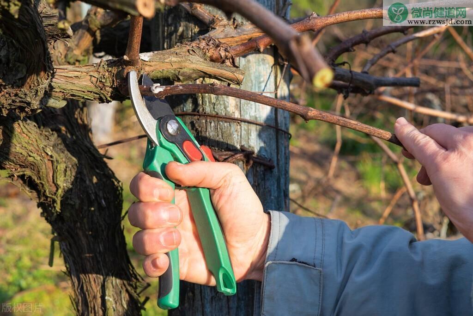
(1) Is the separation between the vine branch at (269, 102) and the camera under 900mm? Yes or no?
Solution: yes
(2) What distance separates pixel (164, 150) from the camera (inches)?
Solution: 22.1in
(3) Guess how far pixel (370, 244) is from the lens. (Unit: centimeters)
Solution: 61.3cm
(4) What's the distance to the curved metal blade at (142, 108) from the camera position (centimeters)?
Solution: 54.8cm
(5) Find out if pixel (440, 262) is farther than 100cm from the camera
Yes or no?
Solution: no
